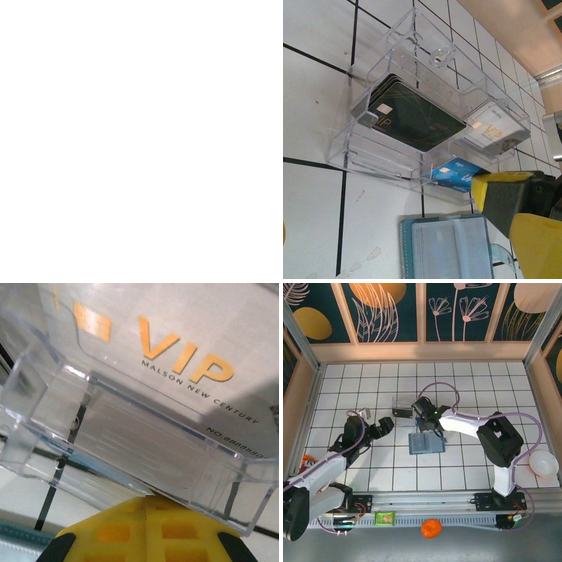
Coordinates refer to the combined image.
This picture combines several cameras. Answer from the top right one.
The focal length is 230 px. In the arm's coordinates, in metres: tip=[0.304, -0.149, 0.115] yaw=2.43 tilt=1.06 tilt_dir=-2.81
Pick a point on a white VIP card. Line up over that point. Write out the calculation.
White VIP card: pixel (494, 129)
Spot straight below the gripper: (299, 229)
Gap right in the picture ~ 0.155 m
Gap up in the picture ~ 0.098 m
Picture right, in the arm's axes = (cos(yaw), sin(yaw)) = (cos(2.43), sin(2.43)) = (-0.757, 0.653)
Picture up, in the arm's axes = (-sin(yaw), cos(yaw)) = (-0.653, -0.757)
Move = gap right * picture right + gap up * picture up = 0.155 * (-0.757, 0.653) + 0.098 * (-0.653, -0.757) = (-0.181, 0.027) m
New position = tip + move = (0.304, -0.149) + (-0.181, 0.027) = (0.123, -0.122) m
Length of the move = sqrt((-0.181)**2 + 0.027**2) = 0.183 m
Lined up already (within 0.02 m)? 0.183 >= 0.02, so no
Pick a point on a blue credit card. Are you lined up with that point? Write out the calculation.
Blue credit card: pixel (455, 173)
Spot straight below the gripper: (299, 229)
Gap right in the picture ~ 0.145 m
Gap up in the picture ~ 0.058 m
Picture right, in the arm's axes = (cos(yaw), sin(yaw)) = (cos(2.43), sin(2.43)) = (-0.757, 0.653)
Picture up, in the arm's axes = (-sin(yaw), cos(yaw)) = (-0.653, -0.757)
Move = gap right * picture right + gap up * picture up = 0.145 * (-0.757, 0.653) + 0.058 * (-0.653, -0.757) = (-0.148, 0.051) m
New position = tip + move = (0.304, -0.149) + (-0.148, 0.051) = (0.156, -0.098) m
Length of the move = sqrt((-0.148)**2 + 0.051**2) = 0.157 m
Lined up (within 0.02 m)? 0.157 >= 0.02, so no
